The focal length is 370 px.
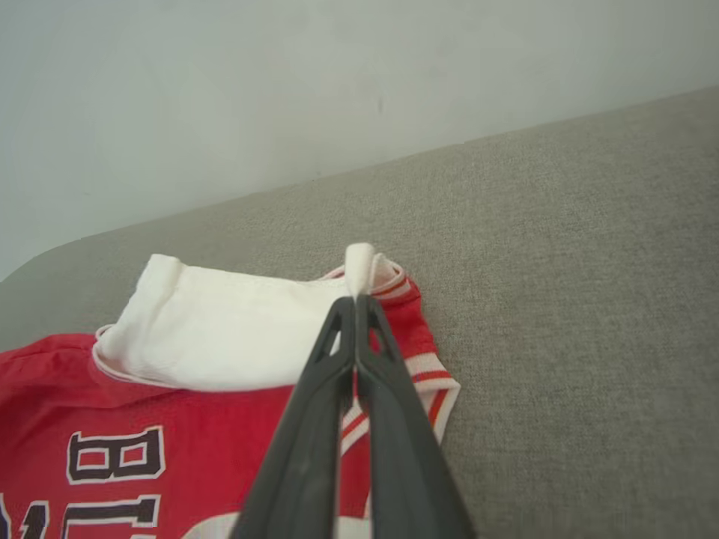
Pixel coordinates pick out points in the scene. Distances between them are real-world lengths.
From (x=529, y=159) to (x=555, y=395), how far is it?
5.71 inches

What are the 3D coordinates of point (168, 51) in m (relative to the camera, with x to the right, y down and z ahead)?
(-0.194, -0.223, 0.371)

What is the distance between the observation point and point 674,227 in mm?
149

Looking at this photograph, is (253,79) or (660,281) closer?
(660,281)

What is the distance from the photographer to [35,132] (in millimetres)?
470

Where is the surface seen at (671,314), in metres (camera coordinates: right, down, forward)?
(0.112, 0.016, 0.127)

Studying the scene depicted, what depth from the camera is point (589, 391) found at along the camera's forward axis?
0.395ft

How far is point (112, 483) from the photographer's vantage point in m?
0.15

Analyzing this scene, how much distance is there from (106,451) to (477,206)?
0.21 meters

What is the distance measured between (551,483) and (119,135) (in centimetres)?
54.6

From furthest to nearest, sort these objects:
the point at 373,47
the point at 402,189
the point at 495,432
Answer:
the point at 373,47, the point at 402,189, the point at 495,432

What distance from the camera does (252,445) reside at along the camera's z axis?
14.3 cm

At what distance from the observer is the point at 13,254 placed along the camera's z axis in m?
0.68

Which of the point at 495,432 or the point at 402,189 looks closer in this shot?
the point at 495,432

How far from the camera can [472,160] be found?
0.23m

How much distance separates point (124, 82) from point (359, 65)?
0.871 ft

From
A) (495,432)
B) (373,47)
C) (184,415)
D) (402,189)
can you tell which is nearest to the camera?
(495,432)

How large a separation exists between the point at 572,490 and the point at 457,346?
59 mm

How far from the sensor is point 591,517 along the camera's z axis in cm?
10.0

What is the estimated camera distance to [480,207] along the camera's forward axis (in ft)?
0.65

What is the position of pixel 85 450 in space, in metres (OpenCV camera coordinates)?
(-0.125, 0.083, 0.166)

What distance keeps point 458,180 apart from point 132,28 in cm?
37.0

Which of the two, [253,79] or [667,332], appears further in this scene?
[253,79]
